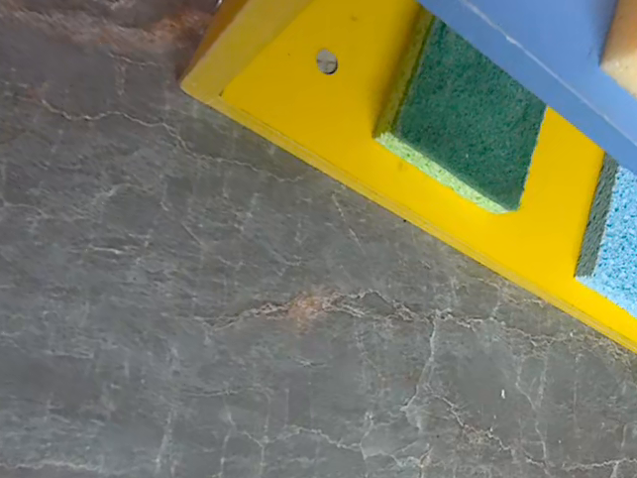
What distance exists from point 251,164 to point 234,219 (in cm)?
2.2

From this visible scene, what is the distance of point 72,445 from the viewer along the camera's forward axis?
9.98 inches

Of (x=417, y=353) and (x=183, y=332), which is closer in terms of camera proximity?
(x=183, y=332)

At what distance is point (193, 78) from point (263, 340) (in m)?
0.095

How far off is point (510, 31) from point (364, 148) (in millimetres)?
133

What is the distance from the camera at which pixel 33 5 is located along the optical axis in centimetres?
26.2

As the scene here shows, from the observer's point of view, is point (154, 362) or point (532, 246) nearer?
point (154, 362)

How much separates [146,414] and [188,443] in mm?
18

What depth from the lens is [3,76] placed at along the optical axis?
0.844 feet

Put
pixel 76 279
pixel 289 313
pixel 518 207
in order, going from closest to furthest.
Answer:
1. pixel 76 279
2. pixel 289 313
3. pixel 518 207

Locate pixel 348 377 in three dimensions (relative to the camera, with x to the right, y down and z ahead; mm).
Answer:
(15, 54, 291)

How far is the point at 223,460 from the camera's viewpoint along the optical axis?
10.61 inches

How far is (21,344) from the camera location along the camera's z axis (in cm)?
25.1

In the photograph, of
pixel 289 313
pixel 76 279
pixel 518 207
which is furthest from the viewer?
pixel 518 207

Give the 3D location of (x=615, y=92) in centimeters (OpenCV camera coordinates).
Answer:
(8.2, -3.9, 17.3)

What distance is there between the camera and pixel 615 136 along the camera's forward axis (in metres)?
0.176

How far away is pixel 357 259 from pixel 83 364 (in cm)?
10.5

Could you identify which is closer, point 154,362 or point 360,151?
point 154,362

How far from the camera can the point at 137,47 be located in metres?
0.273

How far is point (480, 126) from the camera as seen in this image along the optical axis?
29.3 cm

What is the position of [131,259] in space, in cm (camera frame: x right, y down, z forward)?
(-6.1, 0.6, 26.6)

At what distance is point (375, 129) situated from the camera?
0.291 metres

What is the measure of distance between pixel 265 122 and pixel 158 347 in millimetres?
87
